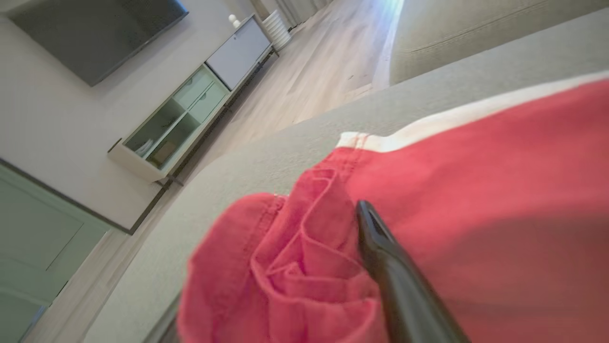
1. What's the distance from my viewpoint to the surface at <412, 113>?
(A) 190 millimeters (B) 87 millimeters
A
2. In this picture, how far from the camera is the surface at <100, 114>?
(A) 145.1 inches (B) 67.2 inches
B
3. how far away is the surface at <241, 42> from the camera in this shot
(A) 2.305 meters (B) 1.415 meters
A
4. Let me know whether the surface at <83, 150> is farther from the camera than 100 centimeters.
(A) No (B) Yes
B
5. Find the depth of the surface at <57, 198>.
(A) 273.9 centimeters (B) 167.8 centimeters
B
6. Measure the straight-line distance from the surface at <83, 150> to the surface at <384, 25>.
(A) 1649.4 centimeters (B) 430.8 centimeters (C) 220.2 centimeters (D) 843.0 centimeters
C
